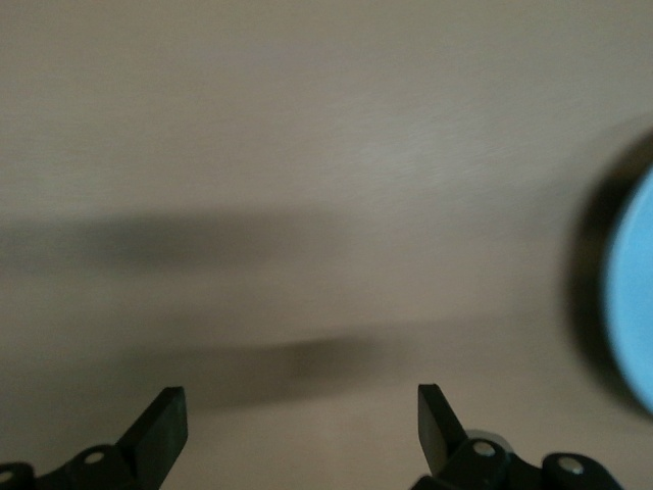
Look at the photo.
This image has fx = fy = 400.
the blue plate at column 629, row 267 distance along gripper axis	65 mm
the blue plate left or right of hand	Right
Up/down (gripper camera) from the tool axis to the blue plate	Up
